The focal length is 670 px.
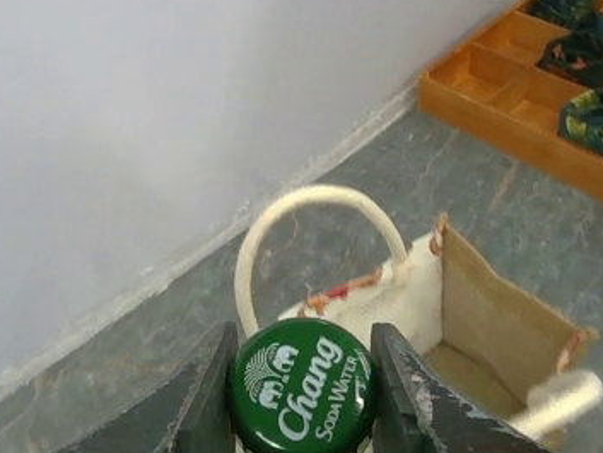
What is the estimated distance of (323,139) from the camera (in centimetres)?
73.3

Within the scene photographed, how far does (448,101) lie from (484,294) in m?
0.351

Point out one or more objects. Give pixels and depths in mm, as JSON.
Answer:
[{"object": "canvas bag", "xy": [496, 327], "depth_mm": 461}]

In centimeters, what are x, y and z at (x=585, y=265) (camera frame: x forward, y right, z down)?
(61.3, 26.4, 3.7)

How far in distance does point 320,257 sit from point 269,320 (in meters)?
0.085

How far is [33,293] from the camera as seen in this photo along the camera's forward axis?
0.574 meters

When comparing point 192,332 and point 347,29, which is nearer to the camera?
point 192,332

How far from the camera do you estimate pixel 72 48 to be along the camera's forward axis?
1.621ft

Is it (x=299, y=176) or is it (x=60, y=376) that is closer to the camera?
(x=60, y=376)

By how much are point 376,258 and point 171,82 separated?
253mm

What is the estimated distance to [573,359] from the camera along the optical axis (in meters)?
0.402

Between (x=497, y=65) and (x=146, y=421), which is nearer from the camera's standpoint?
(x=146, y=421)

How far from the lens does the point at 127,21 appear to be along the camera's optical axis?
1.678 feet

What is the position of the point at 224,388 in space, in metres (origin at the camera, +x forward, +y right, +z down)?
(0.110, -0.013, 0.027)

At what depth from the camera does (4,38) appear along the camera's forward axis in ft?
1.503

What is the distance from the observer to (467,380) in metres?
0.547

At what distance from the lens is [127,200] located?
0.591 m

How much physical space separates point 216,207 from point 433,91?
0.285 metres
